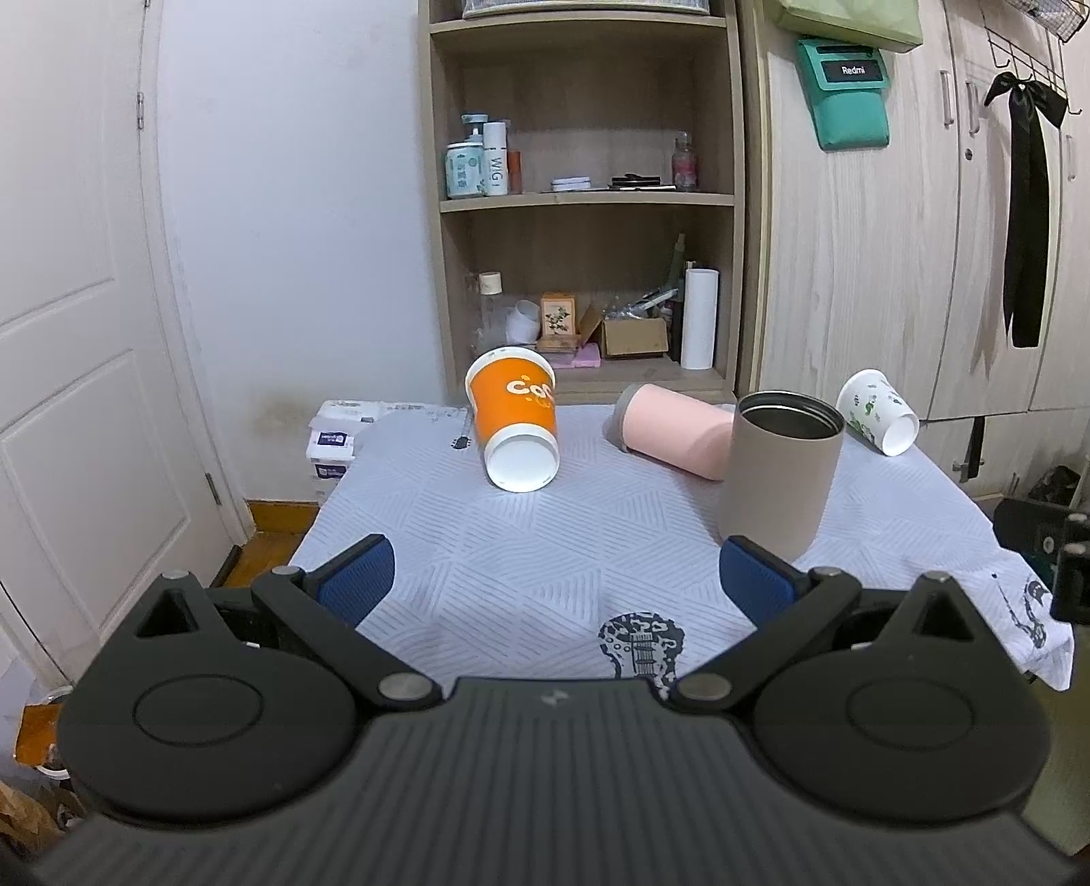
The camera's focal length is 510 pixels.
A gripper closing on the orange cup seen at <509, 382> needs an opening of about 70 millimeters.
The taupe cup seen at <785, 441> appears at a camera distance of 280 millimeters.
